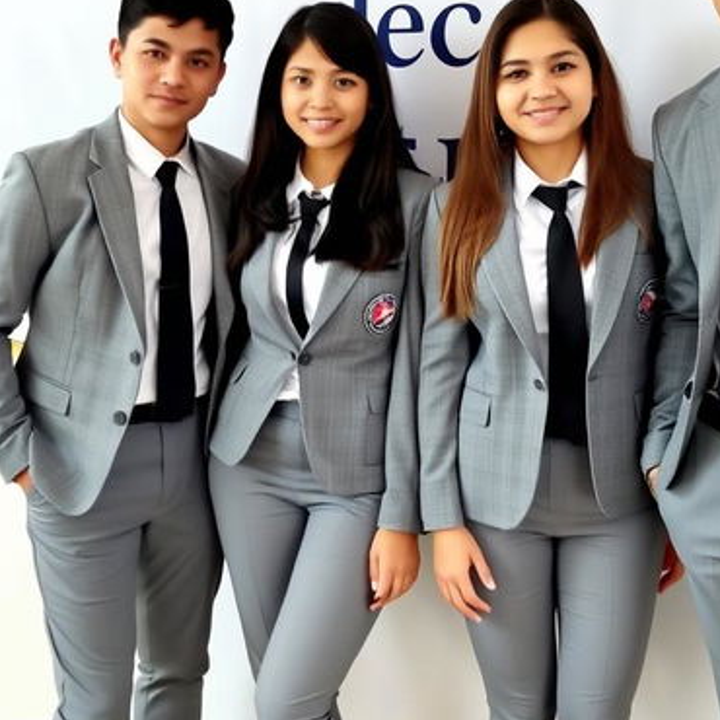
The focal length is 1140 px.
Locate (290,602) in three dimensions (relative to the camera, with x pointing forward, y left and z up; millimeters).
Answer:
(2142, 125, -443)

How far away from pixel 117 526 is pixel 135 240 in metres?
0.53

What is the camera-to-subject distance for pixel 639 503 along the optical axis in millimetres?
1982

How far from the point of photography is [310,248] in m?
2.06

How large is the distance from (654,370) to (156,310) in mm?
904

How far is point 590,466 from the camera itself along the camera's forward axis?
194 cm

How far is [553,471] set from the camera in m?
1.96

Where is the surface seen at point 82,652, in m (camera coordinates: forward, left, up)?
(2.20, 0.51, -0.54)

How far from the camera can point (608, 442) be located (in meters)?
1.92

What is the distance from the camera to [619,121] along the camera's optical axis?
1.93 meters

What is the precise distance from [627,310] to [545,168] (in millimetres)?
284

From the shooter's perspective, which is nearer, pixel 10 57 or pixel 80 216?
pixel 80 216

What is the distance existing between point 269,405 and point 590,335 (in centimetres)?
59

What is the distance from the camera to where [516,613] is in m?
2.04

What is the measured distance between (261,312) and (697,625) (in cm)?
109

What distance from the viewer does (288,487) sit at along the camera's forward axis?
2.15 meters

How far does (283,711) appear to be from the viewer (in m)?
2.13

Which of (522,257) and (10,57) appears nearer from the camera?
(522,257)

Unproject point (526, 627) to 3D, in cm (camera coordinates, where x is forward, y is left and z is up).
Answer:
(205, -30, -47)

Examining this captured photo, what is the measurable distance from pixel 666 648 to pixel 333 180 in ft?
3.88
